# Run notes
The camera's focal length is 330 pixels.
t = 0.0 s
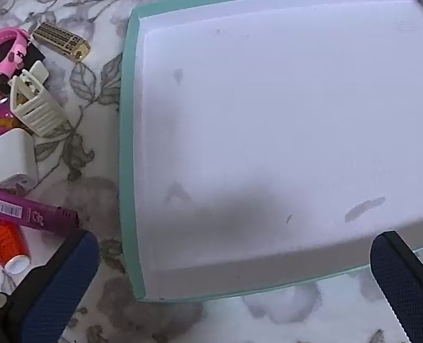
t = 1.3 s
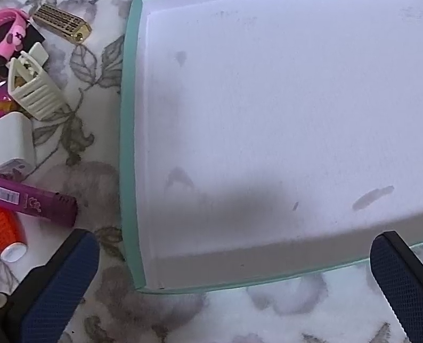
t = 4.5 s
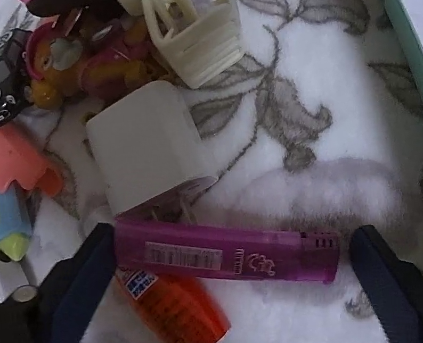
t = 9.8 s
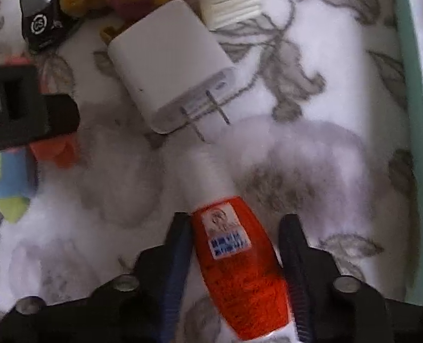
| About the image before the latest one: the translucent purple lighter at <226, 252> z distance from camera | 11 cm |
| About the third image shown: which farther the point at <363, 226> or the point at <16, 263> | the point at <16, 263> |
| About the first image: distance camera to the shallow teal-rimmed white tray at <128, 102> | 22 cm |
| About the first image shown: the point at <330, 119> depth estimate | 21 cm |
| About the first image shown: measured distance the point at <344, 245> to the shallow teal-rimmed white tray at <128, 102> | 17 cm |
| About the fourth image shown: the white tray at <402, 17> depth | 11 cm |
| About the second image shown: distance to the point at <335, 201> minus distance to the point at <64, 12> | -8 cm |
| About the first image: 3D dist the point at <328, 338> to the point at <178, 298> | 9 cm |
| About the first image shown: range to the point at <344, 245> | 18 cm |
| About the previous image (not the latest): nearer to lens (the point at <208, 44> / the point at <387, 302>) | the point at <387, 302> |
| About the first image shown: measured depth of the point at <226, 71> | 24 cm |
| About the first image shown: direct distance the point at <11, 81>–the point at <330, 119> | 25 cm |
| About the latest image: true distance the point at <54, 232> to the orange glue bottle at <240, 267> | 9 cm |
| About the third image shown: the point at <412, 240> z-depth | 11 cm |
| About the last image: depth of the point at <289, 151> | 13 cm |
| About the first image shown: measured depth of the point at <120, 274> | 20 cm |
